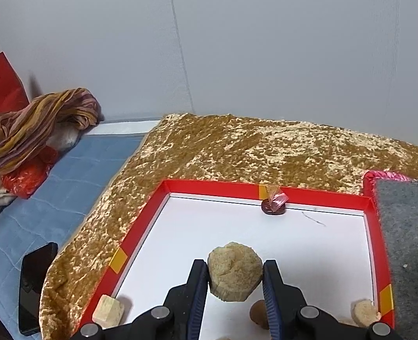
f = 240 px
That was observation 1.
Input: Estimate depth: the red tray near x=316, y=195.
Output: 256 mm
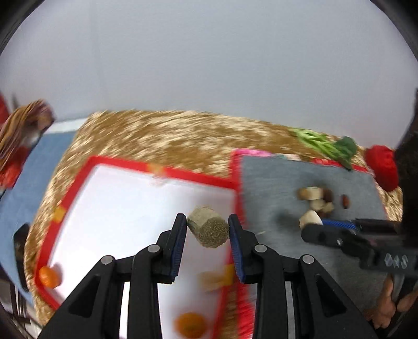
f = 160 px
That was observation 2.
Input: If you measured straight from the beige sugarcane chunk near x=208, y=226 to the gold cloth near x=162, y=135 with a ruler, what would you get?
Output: 249 mm
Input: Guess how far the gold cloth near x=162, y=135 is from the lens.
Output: 311 mm
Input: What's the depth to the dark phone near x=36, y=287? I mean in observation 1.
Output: 235 mm
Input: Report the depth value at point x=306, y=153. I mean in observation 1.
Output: 346 mm
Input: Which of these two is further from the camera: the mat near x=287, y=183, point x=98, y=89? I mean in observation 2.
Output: Point x=98, y=89
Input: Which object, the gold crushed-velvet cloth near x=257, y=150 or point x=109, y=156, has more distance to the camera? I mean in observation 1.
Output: Point x=109, y=156
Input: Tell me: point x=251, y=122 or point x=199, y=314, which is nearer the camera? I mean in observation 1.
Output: Point x=199, y=314
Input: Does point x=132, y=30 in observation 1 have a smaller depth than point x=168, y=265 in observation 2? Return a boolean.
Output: False
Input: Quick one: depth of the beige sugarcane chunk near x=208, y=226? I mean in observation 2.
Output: 113 mm
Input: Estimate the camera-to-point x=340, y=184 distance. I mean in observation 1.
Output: 290 mm
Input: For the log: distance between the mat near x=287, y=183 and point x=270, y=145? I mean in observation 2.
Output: 98 mm
